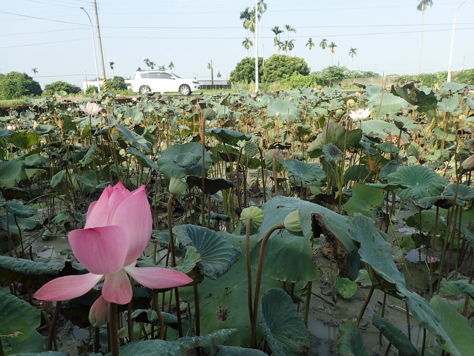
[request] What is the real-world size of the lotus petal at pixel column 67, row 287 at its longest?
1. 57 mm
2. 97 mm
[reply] 2
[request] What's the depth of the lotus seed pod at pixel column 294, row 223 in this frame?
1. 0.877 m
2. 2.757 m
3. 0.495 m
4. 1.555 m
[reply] 1
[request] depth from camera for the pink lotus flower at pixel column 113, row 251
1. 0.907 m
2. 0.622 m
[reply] 2
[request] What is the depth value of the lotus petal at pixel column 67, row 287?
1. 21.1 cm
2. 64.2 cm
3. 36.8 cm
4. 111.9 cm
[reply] 2
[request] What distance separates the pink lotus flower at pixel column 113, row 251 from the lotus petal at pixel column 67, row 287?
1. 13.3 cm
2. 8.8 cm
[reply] 2
